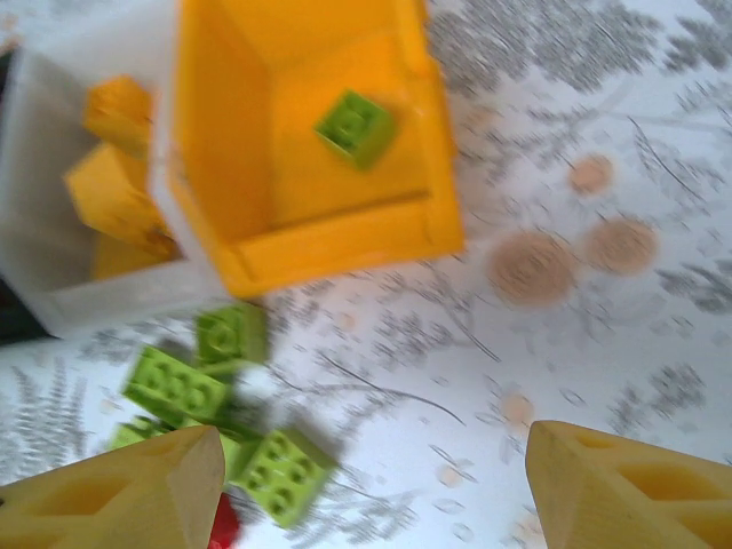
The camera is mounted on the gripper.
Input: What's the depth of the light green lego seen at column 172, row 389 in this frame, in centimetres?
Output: 24.6 centimetres
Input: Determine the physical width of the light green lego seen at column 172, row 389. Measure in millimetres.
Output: 31 millimetres
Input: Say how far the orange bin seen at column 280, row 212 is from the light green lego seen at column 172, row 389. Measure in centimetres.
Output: 11.7 centimetres
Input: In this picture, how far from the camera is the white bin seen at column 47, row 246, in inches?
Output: 10.0 inches
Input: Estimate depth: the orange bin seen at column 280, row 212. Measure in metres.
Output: 0.264 metres
